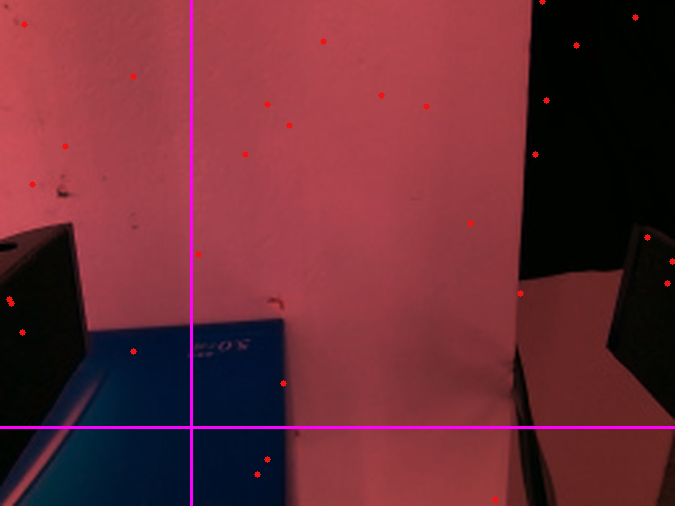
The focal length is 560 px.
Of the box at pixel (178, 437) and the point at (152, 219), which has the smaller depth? Closer: the box at pixel (178, 437)
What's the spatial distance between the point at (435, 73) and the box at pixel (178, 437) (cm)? That's roughly 22.2 centimetres.
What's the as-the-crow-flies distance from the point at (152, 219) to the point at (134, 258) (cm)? I get 2.6 centimetres.
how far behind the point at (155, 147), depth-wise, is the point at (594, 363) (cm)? My estimate is 88.9 centimetres.
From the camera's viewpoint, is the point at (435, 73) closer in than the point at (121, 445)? no
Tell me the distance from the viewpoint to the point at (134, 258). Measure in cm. Close to 31.6 centimetres.
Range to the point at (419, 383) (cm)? That's 36.8 centimetres.
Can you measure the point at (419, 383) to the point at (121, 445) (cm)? Best guess: 19.7 centimetres.
